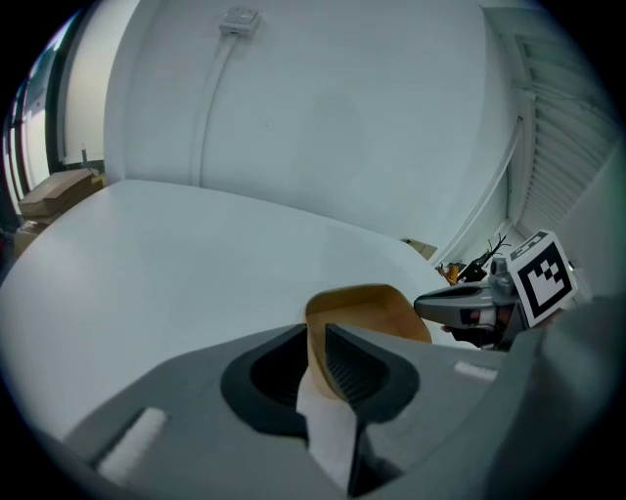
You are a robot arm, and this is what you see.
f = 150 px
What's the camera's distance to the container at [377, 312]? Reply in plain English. 8 inches.
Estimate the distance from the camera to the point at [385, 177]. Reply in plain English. 21 inches from the camera.
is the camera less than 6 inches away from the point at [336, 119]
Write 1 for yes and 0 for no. 0
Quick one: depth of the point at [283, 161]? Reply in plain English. 16 inches from the camera.
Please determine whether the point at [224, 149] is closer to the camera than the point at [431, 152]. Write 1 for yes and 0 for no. 1
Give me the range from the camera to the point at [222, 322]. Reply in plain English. That's 5 inches.
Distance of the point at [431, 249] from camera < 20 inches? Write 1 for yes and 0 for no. 0
